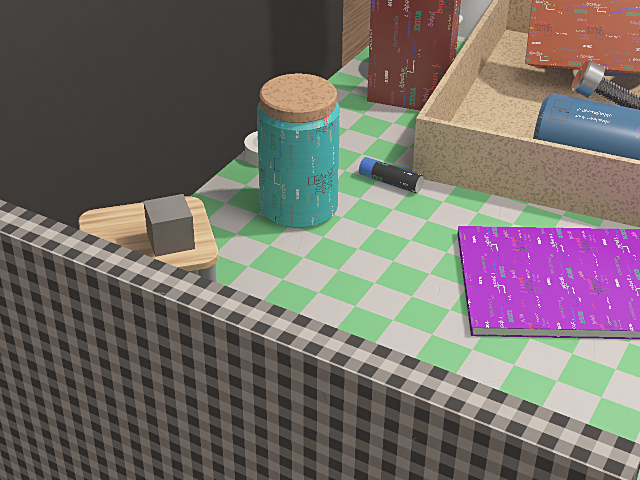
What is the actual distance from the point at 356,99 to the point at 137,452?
85.5cm

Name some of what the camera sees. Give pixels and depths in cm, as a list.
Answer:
- jar [298, 150]: 106.4 cm

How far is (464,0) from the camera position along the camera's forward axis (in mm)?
1452

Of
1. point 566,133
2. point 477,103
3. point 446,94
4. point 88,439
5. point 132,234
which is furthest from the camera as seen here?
point 477,103

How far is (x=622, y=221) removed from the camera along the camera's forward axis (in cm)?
113.6

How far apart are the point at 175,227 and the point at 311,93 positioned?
24.4 cm

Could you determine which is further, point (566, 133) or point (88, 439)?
point (566, 133)

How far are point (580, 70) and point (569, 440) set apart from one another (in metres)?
0.86

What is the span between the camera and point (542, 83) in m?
1.37

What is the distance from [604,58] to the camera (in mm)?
1283

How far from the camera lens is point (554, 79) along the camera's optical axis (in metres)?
1.38

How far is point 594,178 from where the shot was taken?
1.12m

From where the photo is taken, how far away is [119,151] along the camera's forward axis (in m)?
1.54

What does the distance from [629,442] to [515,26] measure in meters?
1.15

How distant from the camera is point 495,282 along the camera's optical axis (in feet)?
3.42

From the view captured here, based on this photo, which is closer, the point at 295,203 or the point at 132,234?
the point at 132,234

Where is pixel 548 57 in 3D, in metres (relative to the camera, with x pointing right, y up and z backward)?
(0.275, 0.219, -1.307)

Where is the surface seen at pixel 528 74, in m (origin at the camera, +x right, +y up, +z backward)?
(0.267, 0.212, -1.392)
